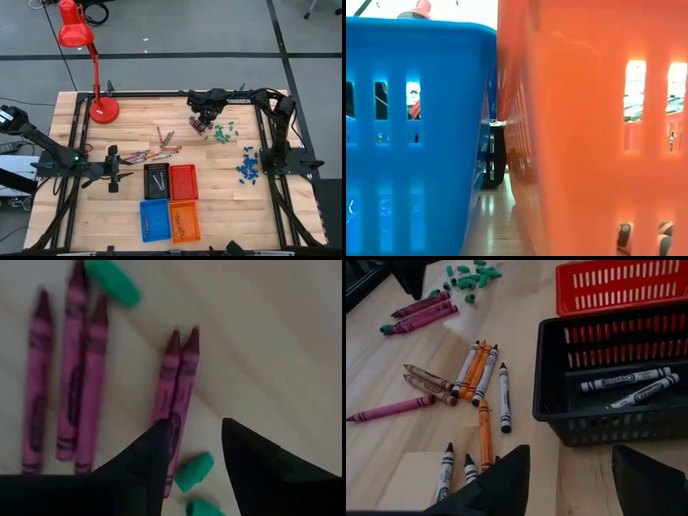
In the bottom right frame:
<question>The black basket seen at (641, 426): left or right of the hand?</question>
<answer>Hmm, right.</answer>
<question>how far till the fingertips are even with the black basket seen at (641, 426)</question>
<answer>About 0.066 metres along the axis.</answer>
